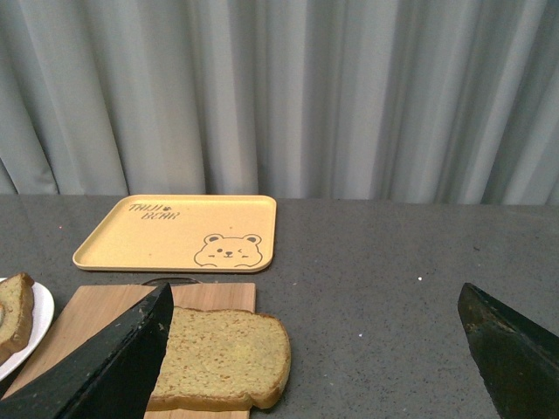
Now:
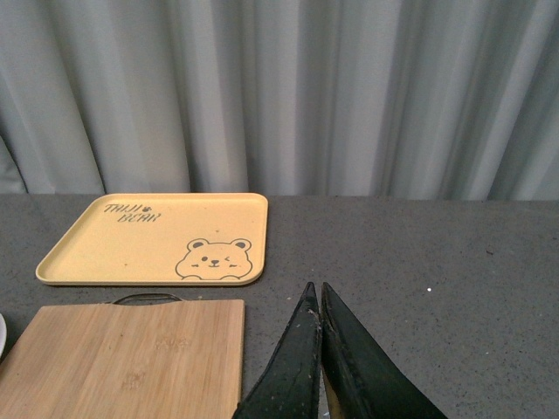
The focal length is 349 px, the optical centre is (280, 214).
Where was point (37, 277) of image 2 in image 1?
[74, 262]
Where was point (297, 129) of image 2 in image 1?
[303, 138]
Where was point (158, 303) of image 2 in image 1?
[180, 285]
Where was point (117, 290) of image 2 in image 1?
[143, 275]
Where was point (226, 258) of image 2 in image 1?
[239, 250]
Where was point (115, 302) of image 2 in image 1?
[143, 284]
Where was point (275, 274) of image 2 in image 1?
[282, 264]
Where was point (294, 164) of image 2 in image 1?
[301, 169]
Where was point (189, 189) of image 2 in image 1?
[204, 191]
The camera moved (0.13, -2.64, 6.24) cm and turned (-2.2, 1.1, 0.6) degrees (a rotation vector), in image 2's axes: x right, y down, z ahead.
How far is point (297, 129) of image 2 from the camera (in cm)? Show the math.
Match in image 1: (303, 138)
Lens distortion: small
Without the rotation = (303, 138) rotated by (2.2, -1.1, -0.6) degrees = (296, 124)
Parallax in y = 124 - 129 = -5 px, too small to triangulate
Depth by eye: about 60.6 cm
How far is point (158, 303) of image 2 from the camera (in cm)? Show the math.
Match in image 1: (180, 285)
Lens distortion: small
Without the rotation = (180, 285) rotated by (2.2, -1.1, -0.6) degrees = (174, 273)
Parallax in y = 273 - 303 = -30 px
Pixels from centre = 273 - 214 = 59 px
Depth = (focal length * move down - pixels from centre * move ahead) / parallax = (349 * (-2.64) - 59 * 6.24) / (-30) = (-921.36 - 368.16) / (-30) = -1289.52 / (-30) = 43.0 cm
